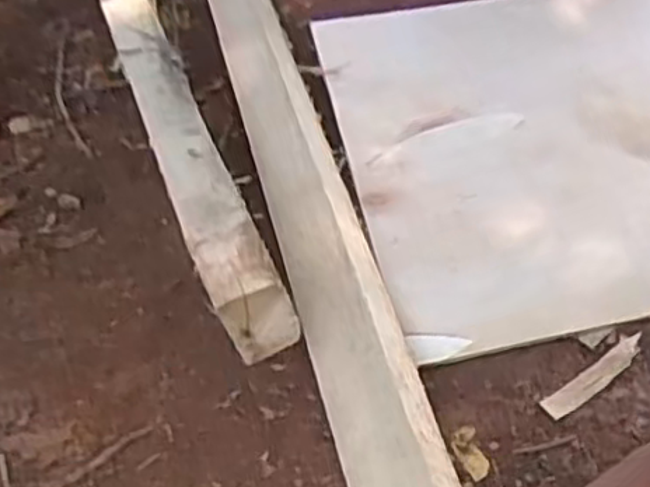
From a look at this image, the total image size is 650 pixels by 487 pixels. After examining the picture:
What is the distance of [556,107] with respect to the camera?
0.793m

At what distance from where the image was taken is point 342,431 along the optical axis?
538 millimetres

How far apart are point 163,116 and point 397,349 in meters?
0.274

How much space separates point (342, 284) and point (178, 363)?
0.138 meters

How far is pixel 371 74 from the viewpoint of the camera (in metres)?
0.879

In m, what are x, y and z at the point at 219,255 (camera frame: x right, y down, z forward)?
(-0.060, 0.008, 0.568)

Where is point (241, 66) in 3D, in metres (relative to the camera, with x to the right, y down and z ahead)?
(-0.072, -0.171, 0.885)

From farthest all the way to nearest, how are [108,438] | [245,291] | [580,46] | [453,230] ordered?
[580,46]
[453,230]
[108,438]
[245,291]

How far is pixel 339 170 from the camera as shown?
2.480 ft

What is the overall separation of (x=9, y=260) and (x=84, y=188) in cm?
9.5

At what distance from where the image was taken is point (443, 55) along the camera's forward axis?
890 millimetres

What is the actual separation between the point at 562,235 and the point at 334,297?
8.16 inches

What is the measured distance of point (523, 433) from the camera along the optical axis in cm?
56.1

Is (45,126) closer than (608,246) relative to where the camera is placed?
No

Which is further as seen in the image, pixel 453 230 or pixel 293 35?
pixel 293 35

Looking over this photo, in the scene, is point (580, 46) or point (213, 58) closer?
point (580, 46)

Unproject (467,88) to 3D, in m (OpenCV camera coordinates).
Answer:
(0.140, -0.153, 0.833)

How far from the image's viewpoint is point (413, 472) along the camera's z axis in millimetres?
487

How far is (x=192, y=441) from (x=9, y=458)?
4.46 inches

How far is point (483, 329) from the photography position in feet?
2.024

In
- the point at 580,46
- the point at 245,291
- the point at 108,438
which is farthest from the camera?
the point at 580,46

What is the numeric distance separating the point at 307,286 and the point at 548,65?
1.266ft

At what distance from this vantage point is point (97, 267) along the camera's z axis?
29.70 inches
